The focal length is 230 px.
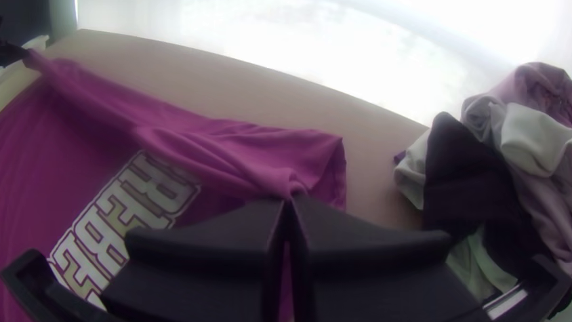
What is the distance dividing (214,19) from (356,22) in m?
0.342

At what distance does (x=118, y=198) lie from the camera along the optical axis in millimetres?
184

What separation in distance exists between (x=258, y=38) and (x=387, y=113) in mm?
337

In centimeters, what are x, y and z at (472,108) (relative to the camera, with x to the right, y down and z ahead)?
(20.2, -5.1, 18.8)

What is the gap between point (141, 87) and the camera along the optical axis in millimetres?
298

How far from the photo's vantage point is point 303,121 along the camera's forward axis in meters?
0.311

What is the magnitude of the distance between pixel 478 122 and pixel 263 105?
27.7 cm

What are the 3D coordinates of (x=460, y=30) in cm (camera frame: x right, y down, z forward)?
(37.9, -26.9, 33.4)

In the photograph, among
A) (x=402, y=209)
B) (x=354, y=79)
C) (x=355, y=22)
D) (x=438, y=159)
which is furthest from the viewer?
(x=354, y=79)

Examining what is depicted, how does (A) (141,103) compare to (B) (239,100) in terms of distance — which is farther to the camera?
(B) (239,100)

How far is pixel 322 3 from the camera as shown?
1.302 ft

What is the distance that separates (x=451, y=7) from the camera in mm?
310

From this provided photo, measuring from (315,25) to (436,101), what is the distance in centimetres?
33.5

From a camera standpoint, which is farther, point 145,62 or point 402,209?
point 145,62

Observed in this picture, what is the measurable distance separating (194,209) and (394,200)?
21.4 centimetres

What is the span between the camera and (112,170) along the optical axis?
0.655 ft

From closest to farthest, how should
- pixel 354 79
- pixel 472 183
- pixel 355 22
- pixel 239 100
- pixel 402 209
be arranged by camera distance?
pixel 472 183
pixel 402 209
pixel 239 100
pixel 355 22
pixel 354 79

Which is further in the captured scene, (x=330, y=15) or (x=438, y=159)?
(x=330, y=15)

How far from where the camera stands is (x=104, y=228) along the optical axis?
0.161 m

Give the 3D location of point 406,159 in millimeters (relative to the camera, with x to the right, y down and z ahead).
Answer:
(143, 1, 250)

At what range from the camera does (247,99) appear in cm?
32.1

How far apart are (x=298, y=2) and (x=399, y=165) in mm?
390

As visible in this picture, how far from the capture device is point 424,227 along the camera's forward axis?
184 mm
